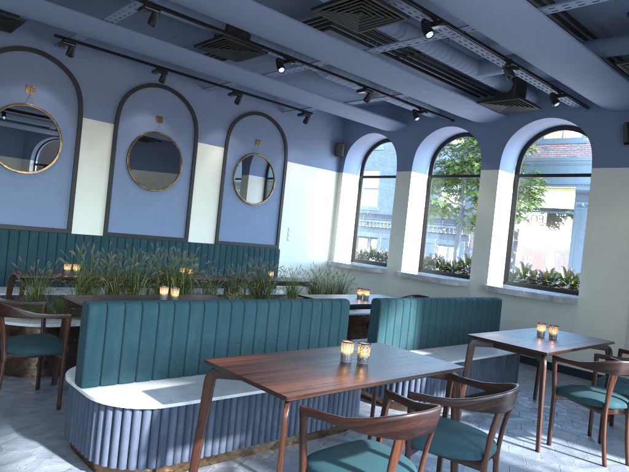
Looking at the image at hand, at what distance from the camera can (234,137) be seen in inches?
344

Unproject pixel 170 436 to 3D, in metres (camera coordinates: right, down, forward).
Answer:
(-0.82, 1.14, 3.10)

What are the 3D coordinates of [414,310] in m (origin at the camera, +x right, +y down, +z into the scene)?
(0.96, 0.71, 5.24)

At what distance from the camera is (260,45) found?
235 inches

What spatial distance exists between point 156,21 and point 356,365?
3818 mm

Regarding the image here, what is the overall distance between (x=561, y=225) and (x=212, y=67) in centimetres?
525

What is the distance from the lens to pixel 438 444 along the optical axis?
111 inches

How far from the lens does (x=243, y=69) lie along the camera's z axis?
22.8 feet

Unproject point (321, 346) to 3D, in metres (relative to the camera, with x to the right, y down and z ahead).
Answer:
(0.06, 0.90, 4.43)

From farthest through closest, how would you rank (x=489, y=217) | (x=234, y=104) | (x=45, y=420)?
(x=234, y=104) > (x=489, y=217) > (x=45, y=420)

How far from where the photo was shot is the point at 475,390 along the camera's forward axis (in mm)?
5342

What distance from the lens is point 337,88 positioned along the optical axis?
9.00 metres

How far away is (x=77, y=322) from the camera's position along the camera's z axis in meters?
4.85

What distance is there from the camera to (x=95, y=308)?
3166 millimetres

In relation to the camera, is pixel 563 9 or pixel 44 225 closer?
pixel 563 9

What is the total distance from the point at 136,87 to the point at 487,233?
544 centimetres

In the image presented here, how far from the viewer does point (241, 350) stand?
3.89 meters

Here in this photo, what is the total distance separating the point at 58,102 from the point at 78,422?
502 cm

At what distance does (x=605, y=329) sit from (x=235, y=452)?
5.27 m

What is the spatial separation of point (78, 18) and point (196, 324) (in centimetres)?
382

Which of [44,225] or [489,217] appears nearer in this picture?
[44,225]

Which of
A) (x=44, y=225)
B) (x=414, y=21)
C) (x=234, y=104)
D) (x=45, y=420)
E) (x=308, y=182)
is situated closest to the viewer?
(x=45, y=420)

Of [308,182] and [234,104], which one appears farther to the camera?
[308,182]
